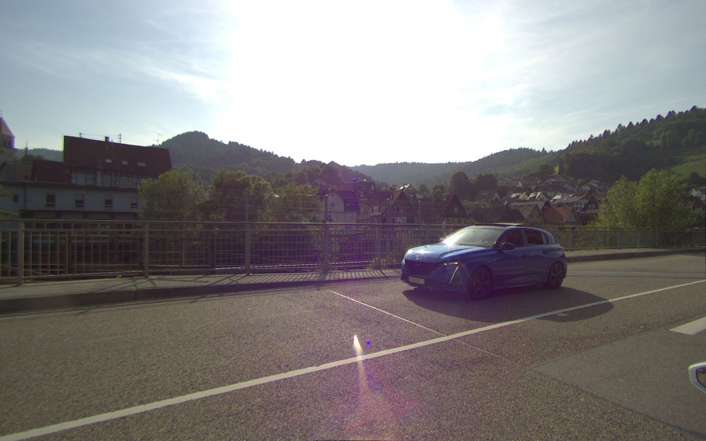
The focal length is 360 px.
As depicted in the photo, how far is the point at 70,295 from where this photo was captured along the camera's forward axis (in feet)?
19.8

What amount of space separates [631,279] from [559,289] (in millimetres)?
3201

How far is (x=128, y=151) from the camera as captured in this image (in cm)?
6078

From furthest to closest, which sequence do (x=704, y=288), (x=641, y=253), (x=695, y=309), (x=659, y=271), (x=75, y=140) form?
(x=75, y=140) > (x=641, y=253) > (x=659, y=271) > (x=704, y=288) > (x=695, y=309)

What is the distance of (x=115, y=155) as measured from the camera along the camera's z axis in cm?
5875

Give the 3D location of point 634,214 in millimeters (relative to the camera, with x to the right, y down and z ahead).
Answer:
(17618, -516, 22844)

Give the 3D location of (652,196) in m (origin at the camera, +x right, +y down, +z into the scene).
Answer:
(20.09, -1.73, 24.52)

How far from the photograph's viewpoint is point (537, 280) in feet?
26.7

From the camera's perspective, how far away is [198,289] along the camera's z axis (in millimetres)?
7143

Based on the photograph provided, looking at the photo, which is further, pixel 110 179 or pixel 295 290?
pixel 110 179

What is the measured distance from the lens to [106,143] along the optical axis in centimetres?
5911

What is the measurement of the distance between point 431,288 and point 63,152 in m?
66.0

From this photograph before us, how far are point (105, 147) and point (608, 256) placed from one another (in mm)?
68558

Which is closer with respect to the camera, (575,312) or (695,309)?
(575,312)

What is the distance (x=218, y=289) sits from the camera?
733cm

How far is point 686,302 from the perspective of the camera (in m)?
7.16

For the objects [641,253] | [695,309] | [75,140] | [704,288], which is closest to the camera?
[695,309]

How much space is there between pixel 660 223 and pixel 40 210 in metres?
59.1

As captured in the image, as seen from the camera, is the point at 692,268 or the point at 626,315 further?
the point at 692,268

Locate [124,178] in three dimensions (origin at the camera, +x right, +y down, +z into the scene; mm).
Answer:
(-37365, -6945, 58411)

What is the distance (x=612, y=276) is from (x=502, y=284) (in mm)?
5258

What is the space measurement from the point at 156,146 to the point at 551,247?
70333mm

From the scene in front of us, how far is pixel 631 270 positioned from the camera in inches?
472
